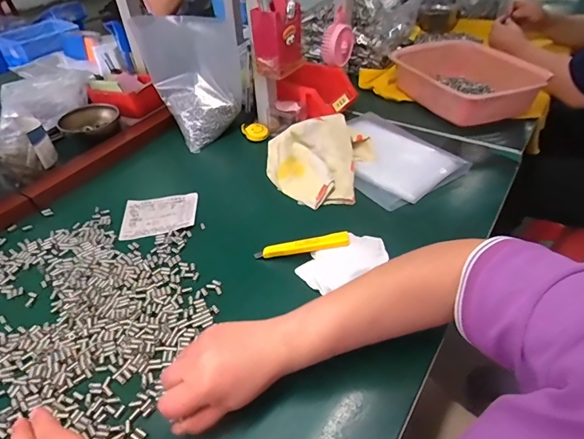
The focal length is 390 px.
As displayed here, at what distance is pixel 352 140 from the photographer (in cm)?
66.2

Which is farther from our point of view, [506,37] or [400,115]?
[506,37]

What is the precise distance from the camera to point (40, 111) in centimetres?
77.4

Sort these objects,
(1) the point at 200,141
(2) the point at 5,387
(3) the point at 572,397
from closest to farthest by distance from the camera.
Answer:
(3) the point at 572,397, (2) the point at 5,387, (1) the point at 200,141

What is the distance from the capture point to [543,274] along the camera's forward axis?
29.1cm

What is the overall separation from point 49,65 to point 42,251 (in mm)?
679

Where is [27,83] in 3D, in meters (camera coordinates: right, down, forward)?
(-0.495, -0.251, 0.756)

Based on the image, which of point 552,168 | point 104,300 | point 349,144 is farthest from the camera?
point 552,168

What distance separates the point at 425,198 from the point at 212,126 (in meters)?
0.40

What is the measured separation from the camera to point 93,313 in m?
0.45

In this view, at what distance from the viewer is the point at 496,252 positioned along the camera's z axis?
336 millimetres

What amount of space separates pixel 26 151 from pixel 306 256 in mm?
489

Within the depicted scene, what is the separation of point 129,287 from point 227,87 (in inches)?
16.04

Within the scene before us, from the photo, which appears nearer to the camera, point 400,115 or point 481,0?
point 400,115

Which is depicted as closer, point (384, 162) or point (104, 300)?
point (104, 300)

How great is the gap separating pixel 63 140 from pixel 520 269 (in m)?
0.75

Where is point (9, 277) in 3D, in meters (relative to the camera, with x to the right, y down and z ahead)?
(-0.367, 0.076, 0.507)

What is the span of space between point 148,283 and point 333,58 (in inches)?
22.04

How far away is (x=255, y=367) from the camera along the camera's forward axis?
1.094ft

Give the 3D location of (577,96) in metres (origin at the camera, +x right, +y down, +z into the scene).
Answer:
(0.592, -0.254, 0.811)

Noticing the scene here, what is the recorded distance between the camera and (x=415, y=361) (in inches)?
14.28

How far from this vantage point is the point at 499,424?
0.25 metres

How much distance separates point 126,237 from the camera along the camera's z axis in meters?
0.56
